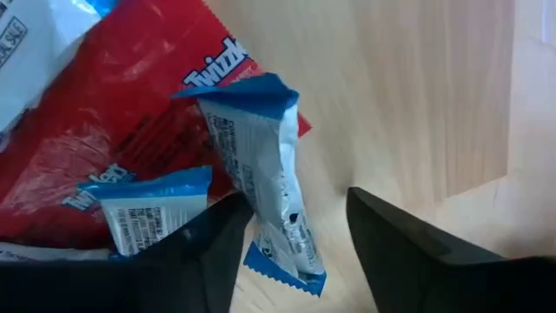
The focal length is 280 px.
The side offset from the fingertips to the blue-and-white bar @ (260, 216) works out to 0.6 in to the left.
